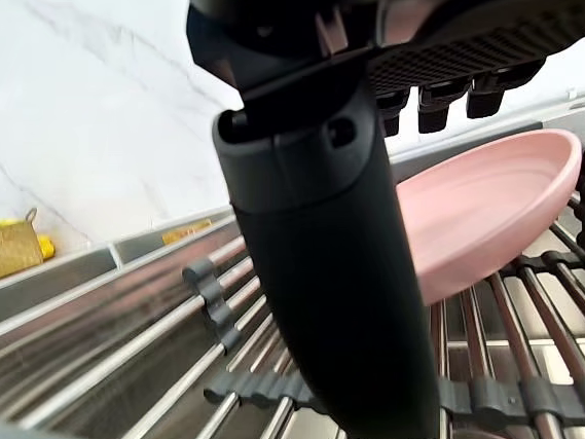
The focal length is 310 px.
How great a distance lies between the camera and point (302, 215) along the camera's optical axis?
4.5 centimetres

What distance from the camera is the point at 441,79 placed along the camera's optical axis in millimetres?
70

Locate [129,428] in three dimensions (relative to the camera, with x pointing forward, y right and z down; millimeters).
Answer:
(139, -75, 96)

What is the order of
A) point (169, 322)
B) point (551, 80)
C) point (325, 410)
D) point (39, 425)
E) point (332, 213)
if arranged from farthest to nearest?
point (551, 80) > point (169, 322) > point (39, 425) > point (325, 410) > point (332, 213)

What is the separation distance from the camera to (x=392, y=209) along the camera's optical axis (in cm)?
4.6

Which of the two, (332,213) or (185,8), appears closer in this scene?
(332,213)

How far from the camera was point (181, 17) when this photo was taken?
44.2 centimetres

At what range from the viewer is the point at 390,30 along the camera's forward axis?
0.152ft

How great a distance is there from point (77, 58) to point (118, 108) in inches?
3.79

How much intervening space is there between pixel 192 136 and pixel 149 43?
0.462 feet

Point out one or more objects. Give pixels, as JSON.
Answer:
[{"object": "pink dish", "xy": [492, 204]}]

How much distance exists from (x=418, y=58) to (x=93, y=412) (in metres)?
0.182

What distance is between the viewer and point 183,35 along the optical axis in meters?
0.447

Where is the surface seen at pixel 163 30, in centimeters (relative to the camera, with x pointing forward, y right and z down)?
(45.0, -18.3, -26.9)

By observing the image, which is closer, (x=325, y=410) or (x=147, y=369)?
(x=325, y=410)

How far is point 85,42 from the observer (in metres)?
0.473

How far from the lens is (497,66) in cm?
6.6

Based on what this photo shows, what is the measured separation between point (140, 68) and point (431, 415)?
0.547m
